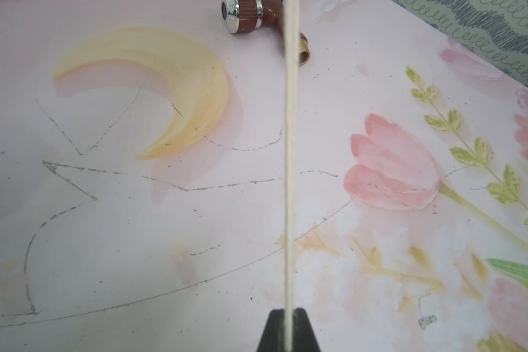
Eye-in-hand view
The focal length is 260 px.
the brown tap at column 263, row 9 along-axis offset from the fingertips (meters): 0.266
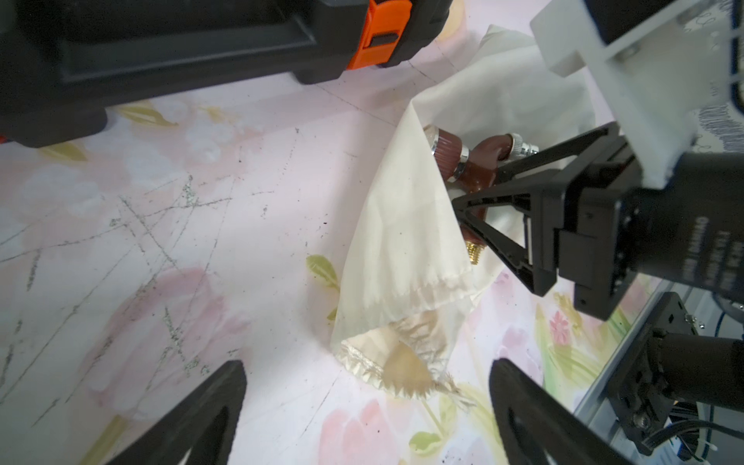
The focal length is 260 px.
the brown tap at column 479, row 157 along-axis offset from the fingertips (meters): 0.143
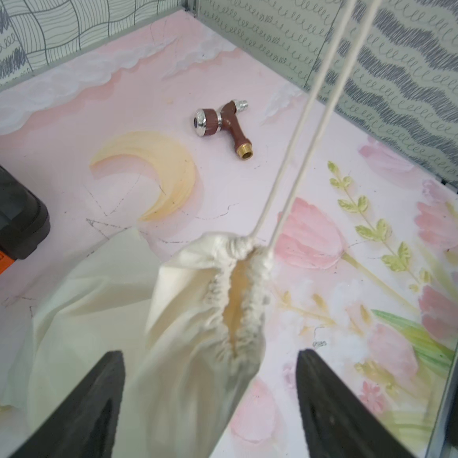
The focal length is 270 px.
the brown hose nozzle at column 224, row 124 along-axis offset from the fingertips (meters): 0.381
